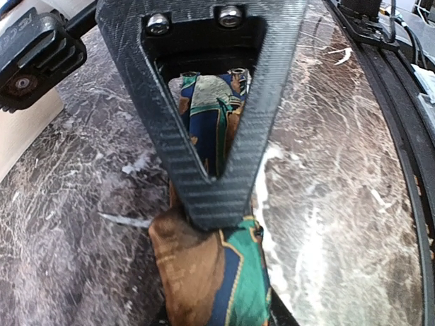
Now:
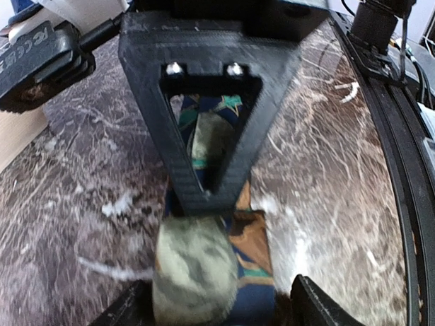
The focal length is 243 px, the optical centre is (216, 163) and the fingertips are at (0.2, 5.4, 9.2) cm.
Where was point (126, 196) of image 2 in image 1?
[144, 156]
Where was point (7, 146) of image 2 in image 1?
[22, 133]
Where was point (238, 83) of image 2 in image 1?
[237, 34]
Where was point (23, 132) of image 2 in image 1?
[39, 117]
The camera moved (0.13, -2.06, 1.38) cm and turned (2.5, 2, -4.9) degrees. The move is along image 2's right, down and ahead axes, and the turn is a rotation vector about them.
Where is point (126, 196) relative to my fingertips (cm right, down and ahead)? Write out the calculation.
Match in image 1: (144, 156)
Lens distortion: too large to triangulate
Depth by eye ≈ 12.7 cm
Right of the camera ≈ -5.0 cm
Down from the camera ≈ 1.8 cm
Offset = (right, down, depth) - fingertips = (-5.0, 1.8, 12.7) - (0.2, 5.4, 9.2) = (-5.2, -3.6, 3.5) cm
If I closed now, would that point be between the fingertips? no
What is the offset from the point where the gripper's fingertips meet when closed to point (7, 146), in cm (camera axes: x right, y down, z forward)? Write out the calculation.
Match in image 1: (22, 133)
Lens distortion: too large to triangulate
Depth by eye ≈ 12.8 cm
Right of the camera ≈ -14.9 cm
Down from the camera ≈ -1.3 cm
Offset = (right, down, depth) - fingertips = (-14.9, -1.3, 12.8) - (0.2, 5.4, 9.2) = (-15.1, -6.7, 3.6) cm
If I closed now, would that point be between the fingertips? no
